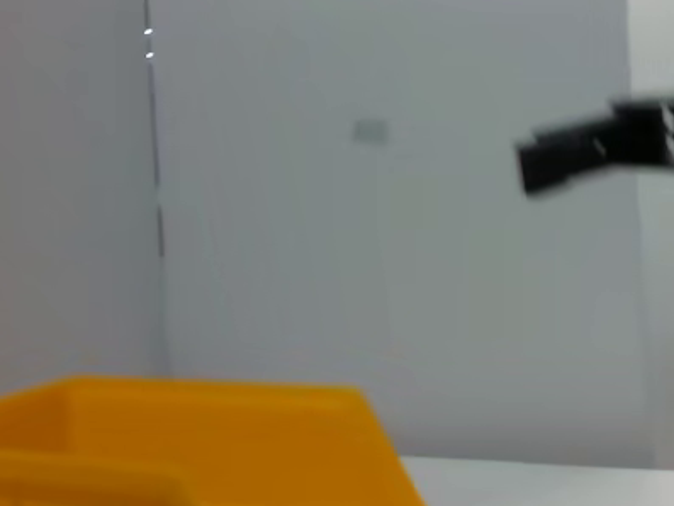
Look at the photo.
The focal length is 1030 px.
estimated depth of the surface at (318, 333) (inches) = 34
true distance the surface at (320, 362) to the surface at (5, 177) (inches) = 12
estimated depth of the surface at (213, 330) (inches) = 35
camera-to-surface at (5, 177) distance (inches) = 27
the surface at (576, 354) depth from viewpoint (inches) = 32
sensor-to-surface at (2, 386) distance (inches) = 27
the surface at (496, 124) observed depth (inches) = 32
